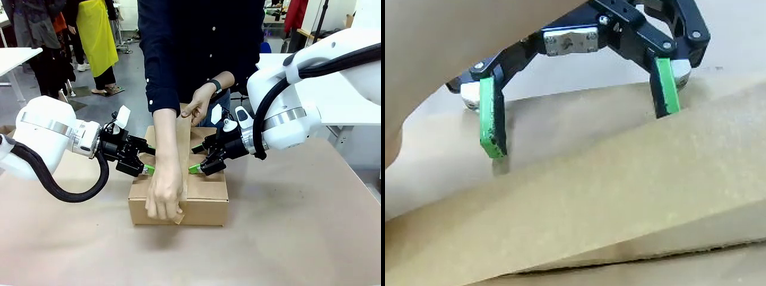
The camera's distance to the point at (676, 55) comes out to 21.4 centimetres.
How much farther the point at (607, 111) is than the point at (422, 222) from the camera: 5.5 centimetres.
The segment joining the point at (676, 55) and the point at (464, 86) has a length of 11.6 centimetres.
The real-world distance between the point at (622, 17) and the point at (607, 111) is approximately 5.5 centimetres.
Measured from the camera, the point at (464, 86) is 22.0 centimetres away.
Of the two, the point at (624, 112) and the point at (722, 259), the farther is the point at (624, 112).
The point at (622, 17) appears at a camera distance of 22.0 centimetres.
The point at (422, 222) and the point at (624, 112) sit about 12.6 centimetres from each other.
